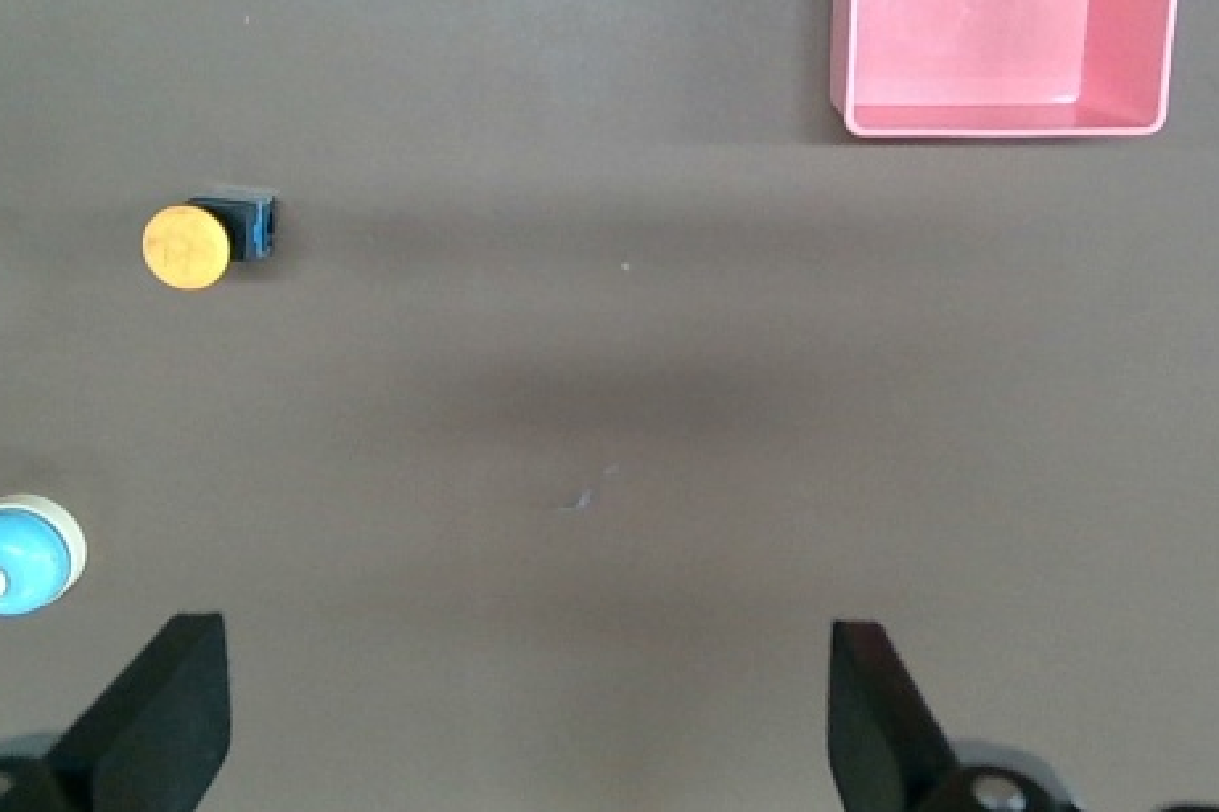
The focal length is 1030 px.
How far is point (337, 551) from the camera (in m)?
0.58
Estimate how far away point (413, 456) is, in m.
0.56
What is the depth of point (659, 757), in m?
0.60
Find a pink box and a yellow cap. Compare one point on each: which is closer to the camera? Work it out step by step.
Pink box: at (1003, 6), depth ~ 51.0 cm
Yellow cap: at (186, 242), depth ~ 46.1 cm
Comparison: 46.1 < 51.0
Closer to the camera: yellow cap
